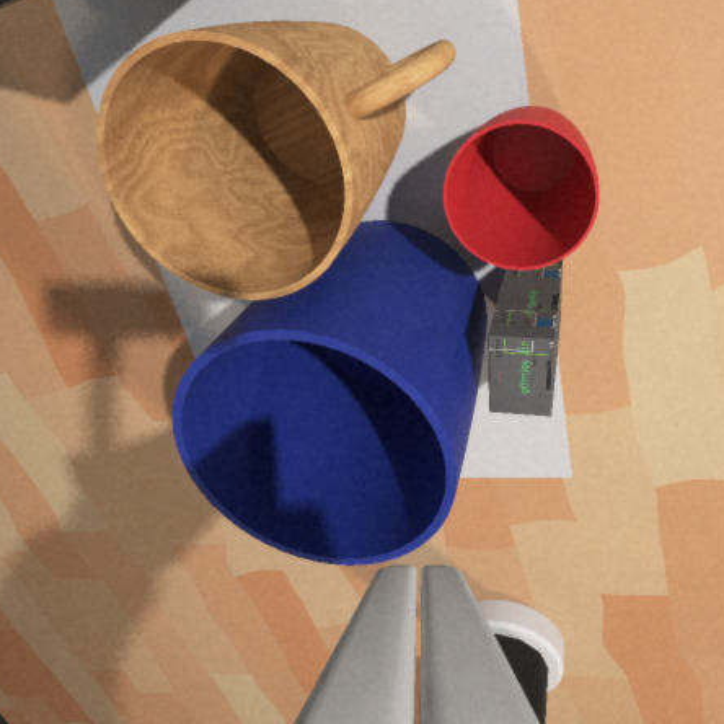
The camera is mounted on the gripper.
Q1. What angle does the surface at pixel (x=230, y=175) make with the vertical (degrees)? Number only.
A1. 6

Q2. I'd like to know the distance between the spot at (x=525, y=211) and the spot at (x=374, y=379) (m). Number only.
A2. 0.153

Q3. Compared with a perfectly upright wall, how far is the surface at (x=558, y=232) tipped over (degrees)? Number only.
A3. 6

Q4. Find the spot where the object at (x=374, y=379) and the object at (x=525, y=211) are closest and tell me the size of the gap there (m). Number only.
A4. 0.033

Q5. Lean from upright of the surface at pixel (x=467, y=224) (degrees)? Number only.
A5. 3

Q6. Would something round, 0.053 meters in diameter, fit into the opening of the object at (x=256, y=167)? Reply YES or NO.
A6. YES

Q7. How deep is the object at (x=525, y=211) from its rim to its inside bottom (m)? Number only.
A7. 0.070

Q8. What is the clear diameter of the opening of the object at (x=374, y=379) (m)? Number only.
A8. 0.118

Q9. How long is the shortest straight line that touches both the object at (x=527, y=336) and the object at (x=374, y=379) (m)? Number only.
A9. 0.008

